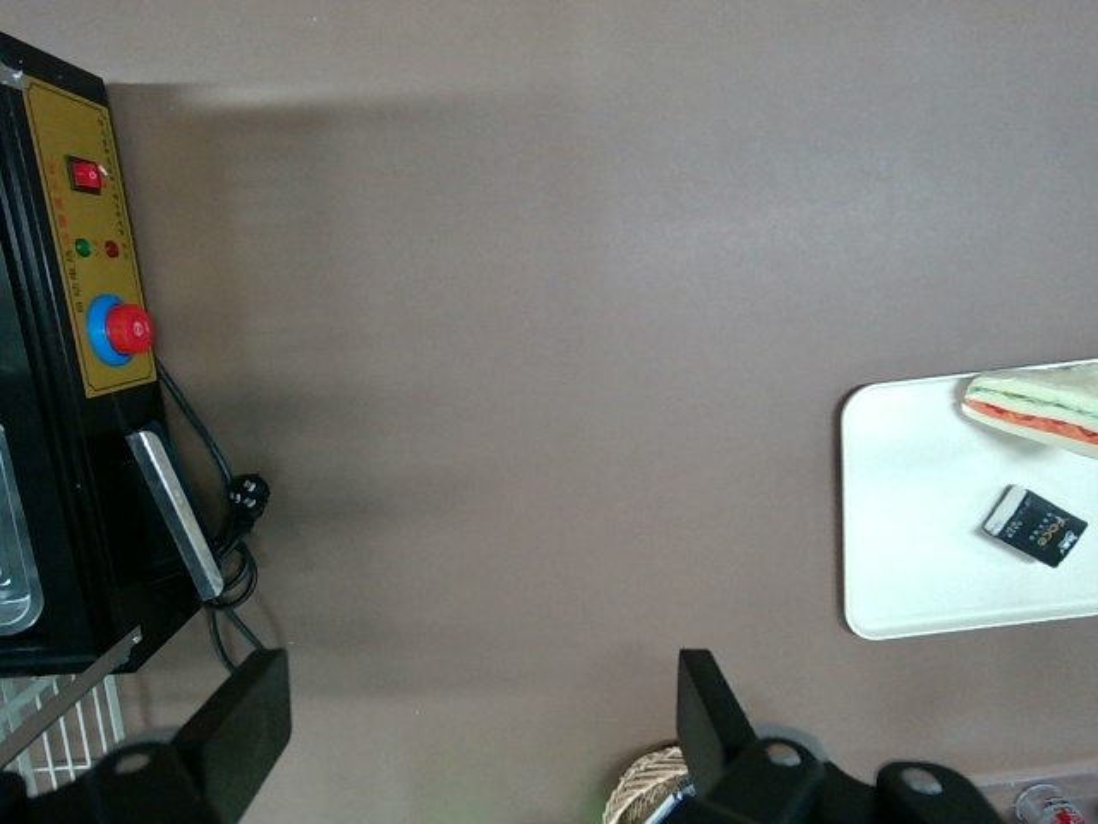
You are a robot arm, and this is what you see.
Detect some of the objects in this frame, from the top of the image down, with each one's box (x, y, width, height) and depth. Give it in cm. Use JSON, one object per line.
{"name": "sandwich", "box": [961, 362, 137, 96], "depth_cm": 53.8}
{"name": "white tray", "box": [841, 374, 257, 266], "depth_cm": 63.0}
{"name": "small black box", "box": [983, 486, 105, 82], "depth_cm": 61.3}
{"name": "white wire rack", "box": [0, 676, 124, 119], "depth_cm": 64.9}
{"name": "wicker basket", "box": [602, 745, 91, 79], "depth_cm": 63.9}

